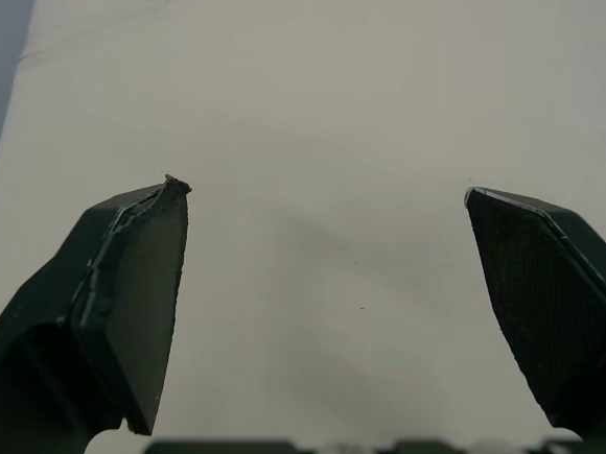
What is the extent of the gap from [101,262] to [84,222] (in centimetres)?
1.1

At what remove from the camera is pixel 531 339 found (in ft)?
0.244

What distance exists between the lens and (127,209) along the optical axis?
70mm

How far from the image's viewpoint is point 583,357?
0.061 metres

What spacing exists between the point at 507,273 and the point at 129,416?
0.073 metres

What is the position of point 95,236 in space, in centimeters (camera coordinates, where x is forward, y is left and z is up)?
(6.4, 3.2, -0.1)

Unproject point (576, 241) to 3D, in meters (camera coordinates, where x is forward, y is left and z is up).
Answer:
(0.065, -0.043, -0.002)

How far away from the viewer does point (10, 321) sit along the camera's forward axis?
0.177 ft

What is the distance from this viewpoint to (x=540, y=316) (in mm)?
71

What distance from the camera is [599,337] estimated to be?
2.29 inches

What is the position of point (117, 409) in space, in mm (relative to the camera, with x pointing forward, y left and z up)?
(63, 28, -28)

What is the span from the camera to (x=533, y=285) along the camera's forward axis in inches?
2.87

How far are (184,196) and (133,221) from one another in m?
0.032

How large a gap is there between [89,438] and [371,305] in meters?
0.083

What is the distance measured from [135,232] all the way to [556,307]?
0.069 m

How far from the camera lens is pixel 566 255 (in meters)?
0.064

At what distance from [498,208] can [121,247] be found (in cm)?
7.2

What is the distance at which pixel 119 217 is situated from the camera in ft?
0.220
